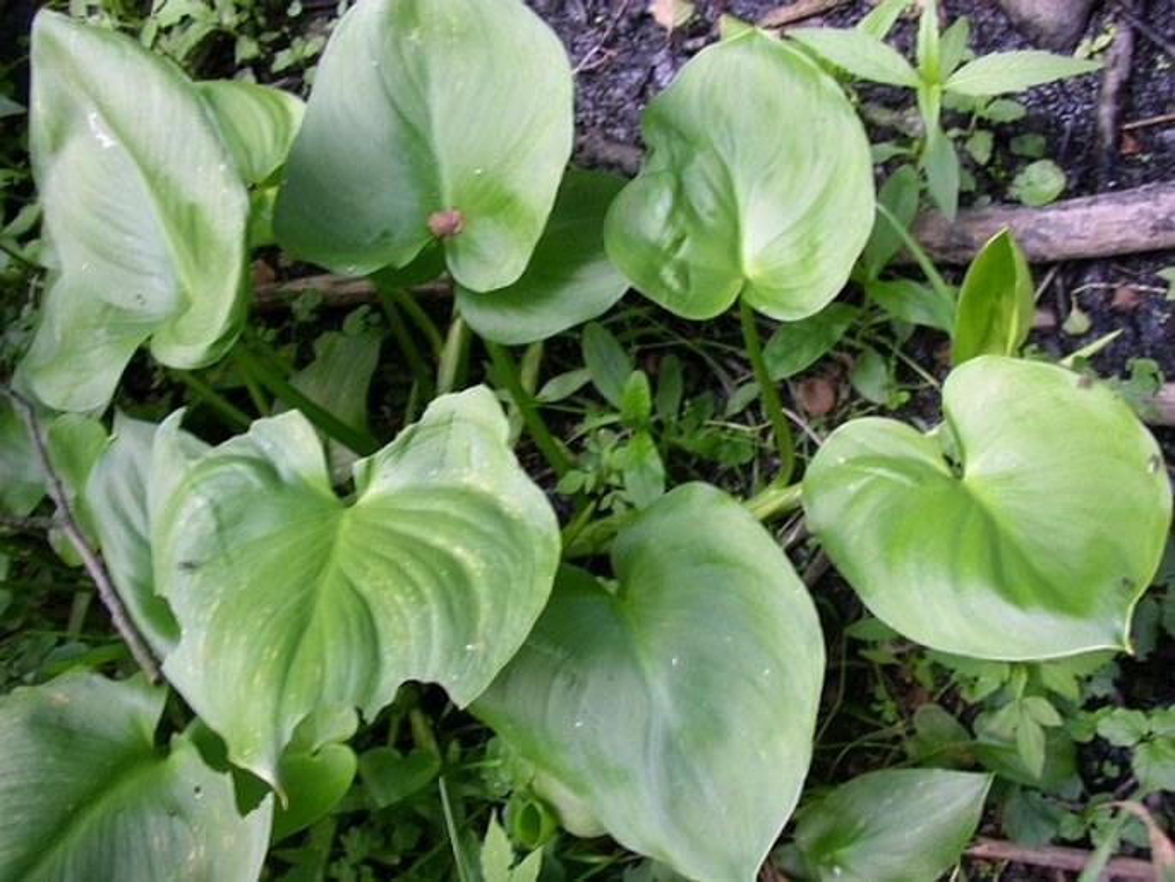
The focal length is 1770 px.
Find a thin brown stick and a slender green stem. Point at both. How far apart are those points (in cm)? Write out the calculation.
Thin brown stick: at (1060, 860), depth ≈ 47.9 cm
Slender green stem: at (769, 395), depth ≈ 48.5 cm
Gap in the image plane ≈ 14.8 cm
Depth gap = 48.5 - 47.9 = 0.6 cm
Total distance = √(gap in the image plane² + depth gap²) = √(14.8² + 0.6²) = 14.8 cm
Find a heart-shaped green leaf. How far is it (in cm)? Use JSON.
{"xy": [347, 570], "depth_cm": 41.3}
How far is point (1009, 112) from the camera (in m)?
0.517
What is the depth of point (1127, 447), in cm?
40.9
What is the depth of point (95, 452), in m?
0.495
